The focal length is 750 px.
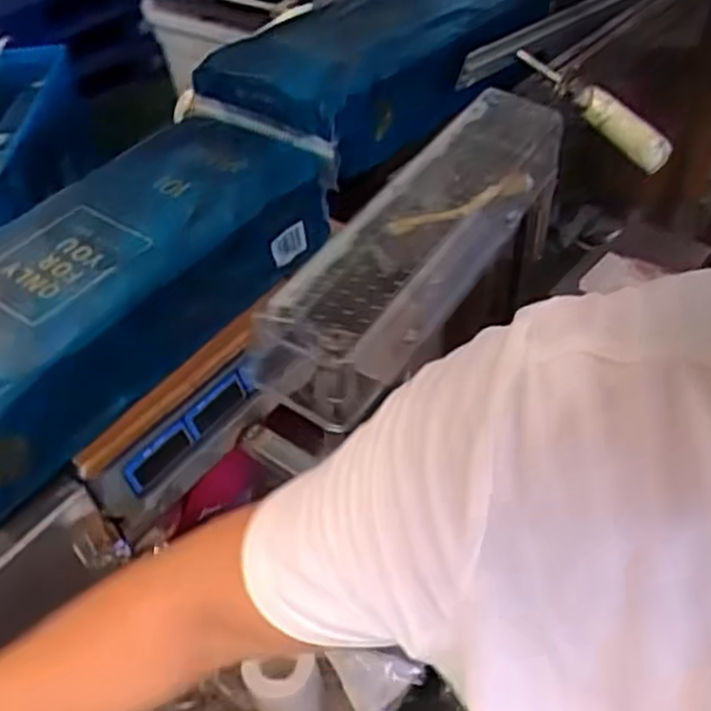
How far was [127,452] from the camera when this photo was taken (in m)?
0.75

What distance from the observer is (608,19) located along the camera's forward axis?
1230 millimetres

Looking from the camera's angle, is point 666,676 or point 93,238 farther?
point 93,238

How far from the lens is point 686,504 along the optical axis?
0.22m

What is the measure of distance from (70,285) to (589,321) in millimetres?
604

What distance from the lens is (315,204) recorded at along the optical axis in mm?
897

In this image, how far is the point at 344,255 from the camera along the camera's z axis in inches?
17.61

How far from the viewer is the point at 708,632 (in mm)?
227

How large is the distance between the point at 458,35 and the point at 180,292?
55.5 cm

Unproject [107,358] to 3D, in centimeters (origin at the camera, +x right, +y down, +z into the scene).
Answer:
(-23.2, 0.3, 70.7)

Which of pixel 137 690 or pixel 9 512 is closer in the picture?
pixel 137 690

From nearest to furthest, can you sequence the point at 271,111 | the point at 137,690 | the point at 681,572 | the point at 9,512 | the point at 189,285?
the point at 681,572 < the point at 137,690 < the point at 9,512 < the point at 189,285 < the point at 271,111

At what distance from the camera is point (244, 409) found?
2.759 ft

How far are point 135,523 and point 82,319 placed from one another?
0.716ft

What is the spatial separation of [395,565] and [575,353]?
10.9 cm

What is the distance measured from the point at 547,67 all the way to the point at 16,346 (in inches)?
33.91

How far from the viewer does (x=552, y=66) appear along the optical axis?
1.16m

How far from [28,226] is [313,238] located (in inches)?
12.62

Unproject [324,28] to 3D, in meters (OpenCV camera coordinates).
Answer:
(-0.042, -0.441, 1.019)

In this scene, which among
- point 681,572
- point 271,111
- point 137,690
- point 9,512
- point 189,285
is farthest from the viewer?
point 271,111

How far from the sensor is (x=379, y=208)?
0.47 metres

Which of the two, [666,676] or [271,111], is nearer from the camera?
[666,676]

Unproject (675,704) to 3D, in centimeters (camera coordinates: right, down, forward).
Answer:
(10.1, 11.1, 23.9)
